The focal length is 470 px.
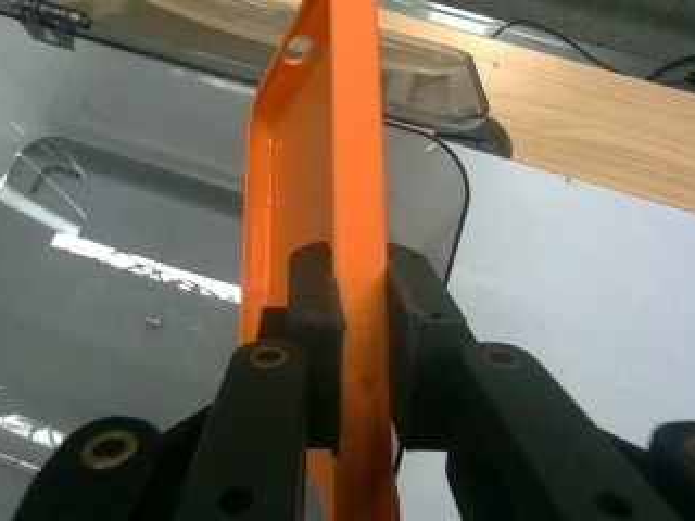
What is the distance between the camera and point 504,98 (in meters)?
0.313

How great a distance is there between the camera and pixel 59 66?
0.255 meters

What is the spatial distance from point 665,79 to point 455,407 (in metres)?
1.345

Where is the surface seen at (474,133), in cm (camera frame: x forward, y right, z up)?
(30.4, 7.9, 8.0)

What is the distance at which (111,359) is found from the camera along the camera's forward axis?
0.224m

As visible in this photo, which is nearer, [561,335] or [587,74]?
[561,335]

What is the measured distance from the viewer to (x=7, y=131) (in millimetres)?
238

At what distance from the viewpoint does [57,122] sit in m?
0.258

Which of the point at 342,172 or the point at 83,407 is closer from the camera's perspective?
the point at 342,172

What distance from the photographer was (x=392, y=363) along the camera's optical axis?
87 mm

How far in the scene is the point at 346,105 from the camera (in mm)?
99

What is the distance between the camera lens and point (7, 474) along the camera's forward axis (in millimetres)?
207

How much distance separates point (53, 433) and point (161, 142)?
0.160m

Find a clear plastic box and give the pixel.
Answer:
(55, 270)

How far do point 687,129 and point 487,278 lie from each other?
18.4cm

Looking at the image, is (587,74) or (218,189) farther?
(587,74)

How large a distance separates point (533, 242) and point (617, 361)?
2.85 inches

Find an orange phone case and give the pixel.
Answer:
(329, 183)

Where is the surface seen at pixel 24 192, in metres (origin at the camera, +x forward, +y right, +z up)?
(0.245, -0.177, 0.038)
